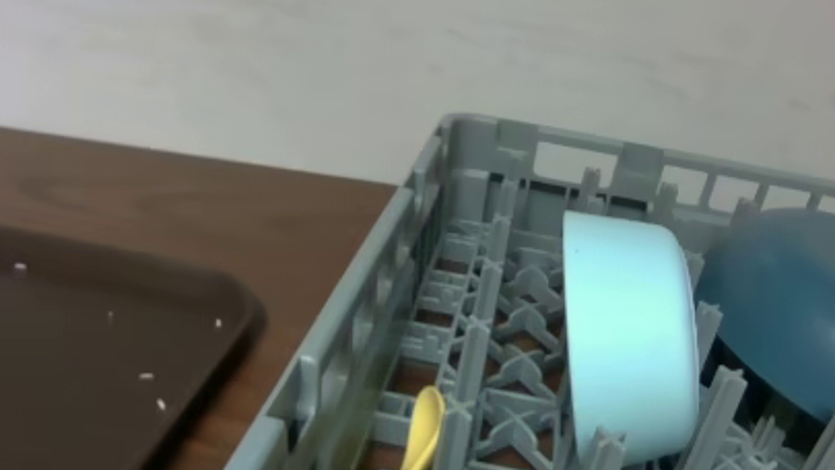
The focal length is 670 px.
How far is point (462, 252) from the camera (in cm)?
50.1
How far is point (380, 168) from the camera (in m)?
0.61
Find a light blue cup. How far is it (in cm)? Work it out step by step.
Position in the image: (633, 361)
Opposite edges: (624, 221), (640, 460)
Size in the image = √((640 - 624)² + (460 - 221)²) = 240 px
True size ≈ 9.8 cm
Depth = focal length · true size / size in the image = 670 · 9.8 / 240 = 27.4 cm
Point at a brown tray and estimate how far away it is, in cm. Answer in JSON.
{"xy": [29, 349], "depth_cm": 35.5}
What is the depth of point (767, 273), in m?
0.34
